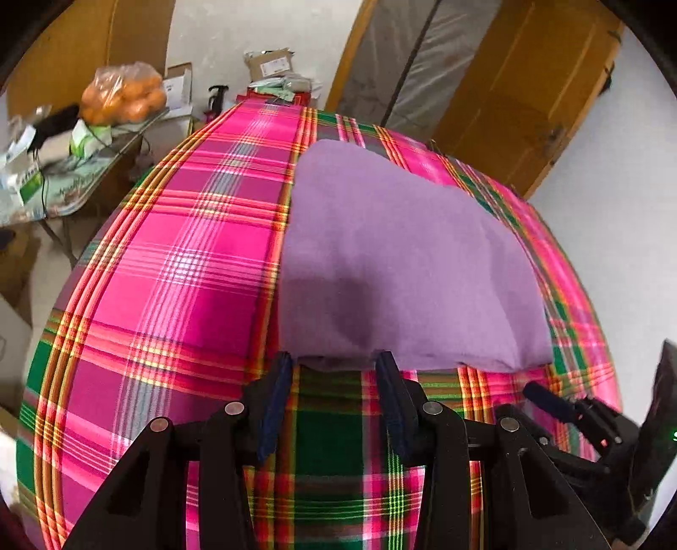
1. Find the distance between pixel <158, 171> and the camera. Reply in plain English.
About 19.7 cm from the camera.
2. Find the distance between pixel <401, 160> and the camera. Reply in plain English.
About 35.4 cm from the camera.
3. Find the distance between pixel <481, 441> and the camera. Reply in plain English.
About 6.4 cm from the camera.
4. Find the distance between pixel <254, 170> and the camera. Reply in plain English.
About 23.4 cm from the camera.
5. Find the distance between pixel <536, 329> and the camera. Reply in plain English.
About 16.6 cm from the camera.
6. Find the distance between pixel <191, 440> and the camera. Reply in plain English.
About 6.3 cm from the camera.
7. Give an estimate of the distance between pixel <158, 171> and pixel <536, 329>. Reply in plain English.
It comes to 37.8 cm.
